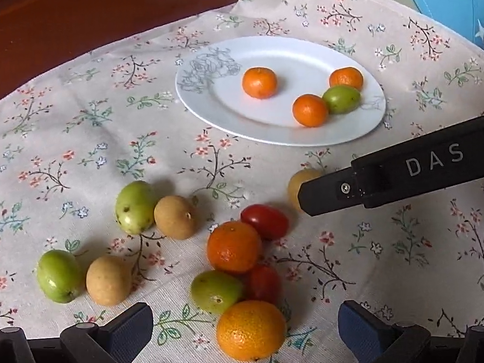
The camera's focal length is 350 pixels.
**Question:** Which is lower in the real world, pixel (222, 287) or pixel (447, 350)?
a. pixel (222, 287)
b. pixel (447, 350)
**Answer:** a.

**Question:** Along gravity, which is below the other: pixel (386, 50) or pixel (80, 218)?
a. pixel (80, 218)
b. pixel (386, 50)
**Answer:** a.

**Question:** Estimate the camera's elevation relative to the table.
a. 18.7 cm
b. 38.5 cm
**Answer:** a.

